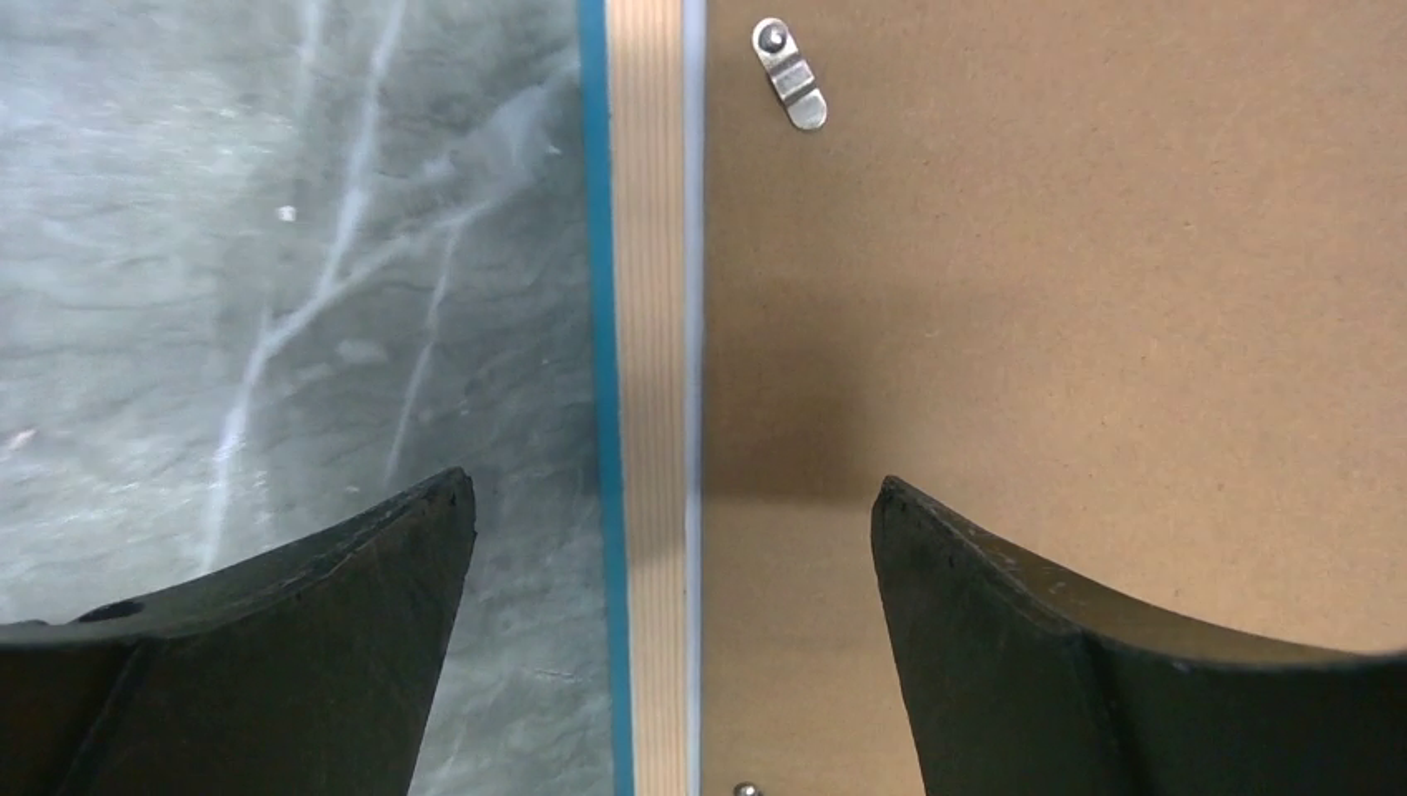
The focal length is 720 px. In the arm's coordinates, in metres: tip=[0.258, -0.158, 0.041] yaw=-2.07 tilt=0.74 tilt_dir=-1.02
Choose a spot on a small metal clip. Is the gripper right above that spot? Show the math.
Small metal clip: at (774, 45)
Where the gripper would land: (630, 447)
Offset right in the image ≈ 0.031 m
Offset up in the image ≈ 0.090 m
Image right, in the arm's axes = (cos(yaw), sin(yaw)) = (cos(-2.07), sin(-2.07)) = (-0.479, -0.878)
Image up, in the arm's axes = (-sin(yaw), cos(yaw)) = (0.878, -0.479)
Move = offset right * image right + offset up * image up = 0.031 * (-0.479, -0.878) + 0.090 * (0.878, -0.479) = (0.064, -0.070) m
Target = tip + move = (0.258, -0.158) + (0.064, -0.070) = (0.322, -0.228) m
Distance to move = sqrt(0.064^2 + (-0.070)^2) = 0.095 m
Lined up (within 0.02 m)? 0.095 >= 0.02, so no
